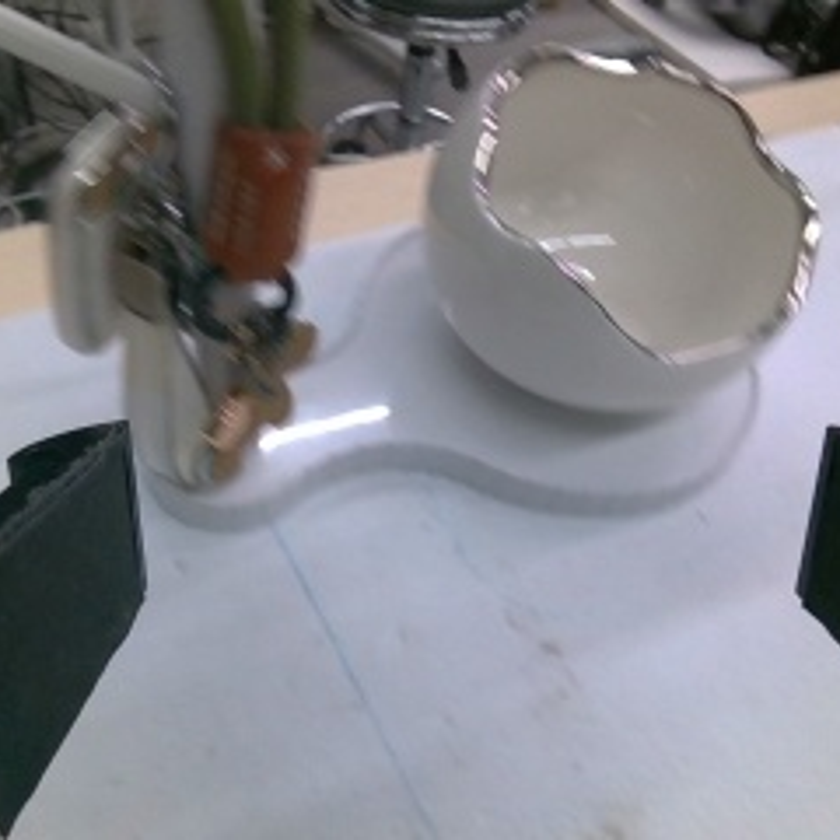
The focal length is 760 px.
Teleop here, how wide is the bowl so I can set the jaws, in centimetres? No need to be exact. The bowl: about 13 cm.
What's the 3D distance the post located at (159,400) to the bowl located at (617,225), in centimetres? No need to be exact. Straight line: 20 cm.
